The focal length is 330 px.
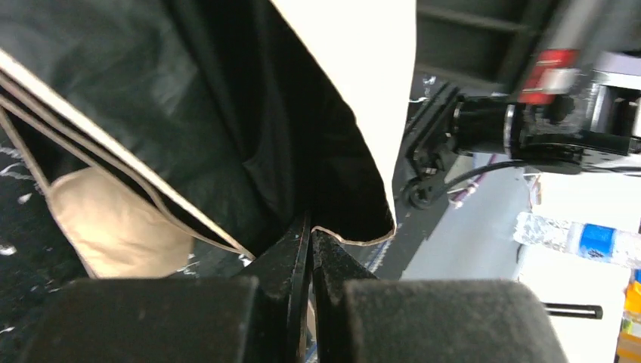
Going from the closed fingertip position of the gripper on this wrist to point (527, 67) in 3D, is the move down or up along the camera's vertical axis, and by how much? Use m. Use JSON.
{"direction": "up", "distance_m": 0.061}

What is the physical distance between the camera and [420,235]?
1.186 ft

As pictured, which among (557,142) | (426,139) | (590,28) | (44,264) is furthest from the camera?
(426,139)

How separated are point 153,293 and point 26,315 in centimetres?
14.9

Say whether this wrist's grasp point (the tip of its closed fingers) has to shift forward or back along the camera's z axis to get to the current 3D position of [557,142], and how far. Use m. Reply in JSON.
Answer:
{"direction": "forward", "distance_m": 0.129}

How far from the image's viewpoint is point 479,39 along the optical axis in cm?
12.6

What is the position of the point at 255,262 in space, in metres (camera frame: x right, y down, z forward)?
(-0.017, 0.022, 0.092)

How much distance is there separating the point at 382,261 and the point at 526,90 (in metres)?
0.221

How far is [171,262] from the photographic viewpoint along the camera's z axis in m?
0.167

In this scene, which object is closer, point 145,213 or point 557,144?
point 145,213

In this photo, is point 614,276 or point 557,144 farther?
point 614,276

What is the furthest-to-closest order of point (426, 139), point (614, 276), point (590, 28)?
point (614, 276) > point (426, 139) > point (590, 28)

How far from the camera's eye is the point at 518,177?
612 mm

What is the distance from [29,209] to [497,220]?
1.995ft

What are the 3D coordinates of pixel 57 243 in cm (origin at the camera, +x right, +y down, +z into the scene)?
(-10.9, 2.5, 13.7)

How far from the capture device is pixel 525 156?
31.2 centimetres

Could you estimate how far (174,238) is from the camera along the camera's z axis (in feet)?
0.542

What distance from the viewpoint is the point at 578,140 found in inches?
10.59

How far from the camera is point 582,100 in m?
0.268

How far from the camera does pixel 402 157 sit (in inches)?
12.46

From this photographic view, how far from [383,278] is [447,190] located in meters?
0.141

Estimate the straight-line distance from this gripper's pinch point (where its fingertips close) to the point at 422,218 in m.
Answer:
0.243

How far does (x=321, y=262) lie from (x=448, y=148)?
318 mm

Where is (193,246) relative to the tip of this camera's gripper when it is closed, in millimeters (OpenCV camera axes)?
(-63, 16, 28)

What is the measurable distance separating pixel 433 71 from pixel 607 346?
2388 millimetres

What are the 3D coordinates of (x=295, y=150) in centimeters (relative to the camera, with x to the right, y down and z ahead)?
(-0.8, -1.4, 13.6)
